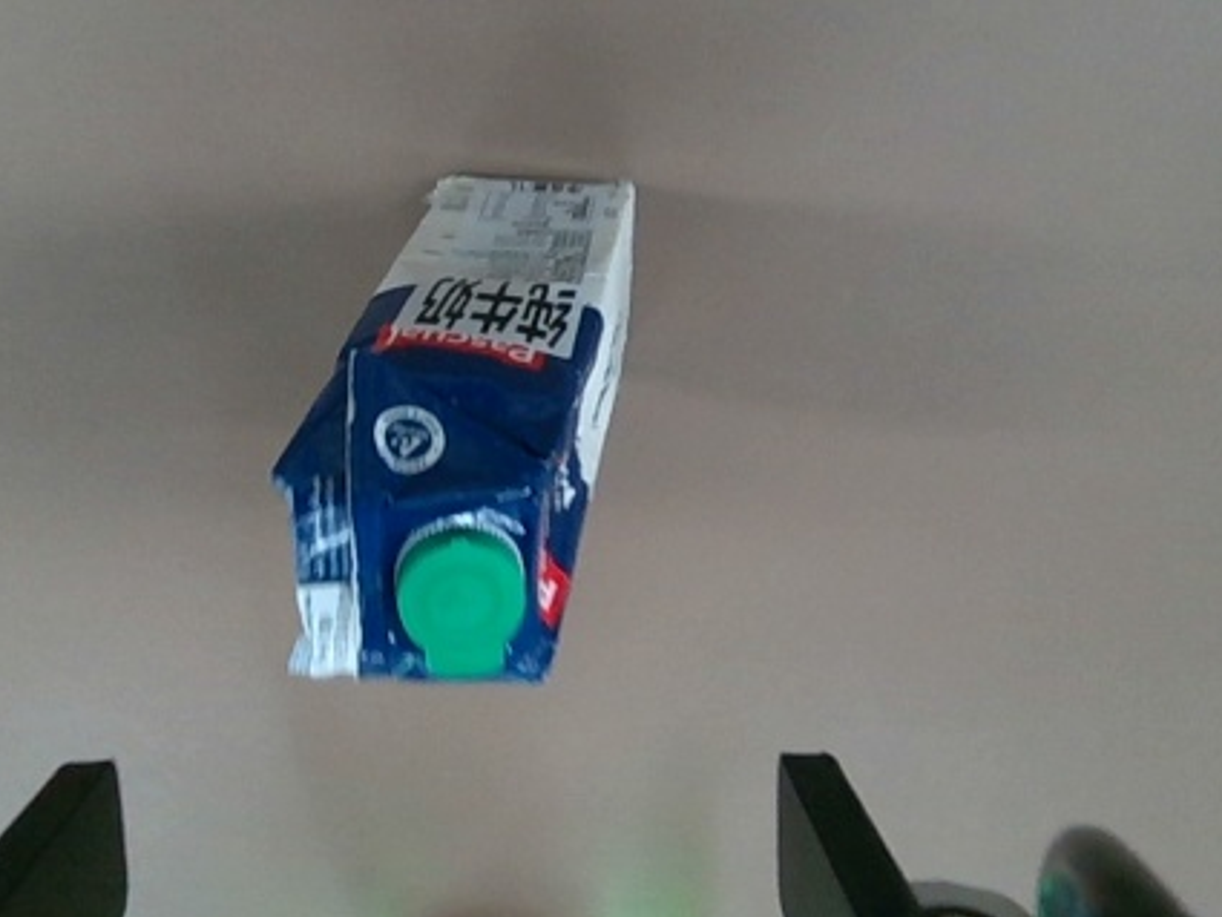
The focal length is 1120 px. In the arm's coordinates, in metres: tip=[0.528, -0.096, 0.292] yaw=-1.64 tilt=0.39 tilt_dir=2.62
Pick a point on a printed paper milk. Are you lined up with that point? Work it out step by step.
Printed paper milk: at (455, 429)
Where the gripper would land: (584, 315)
Offset right in the image ≈ -0.026 m
Offset up in the image ≈ -0.008 m
Image right, in the arm's axes = (cos(yaw), sin(yaw)) = (cos(-1.64), sin(-1.64)) = (-0.069, -0.998)
Image up, in the arm's axes = (-sin(yaw), cos(yaw)) = (0.998, -0.069)
Move = offset right × image right + offset up × image up = -0.026 × (-0.069, -0.998) + (-0.008) × (0.998, -0.069) = (-0.006, 0.026) m
New position = tip + move = (0.528, -0.096) + (-0.006, 0.026) = (0.522, -0.070) m
Distance to move = √((-0.006)² + 0.026²) = 0.027 m
Lined up (within 0.02 m)? 0.027 ≥ 0.02, so no
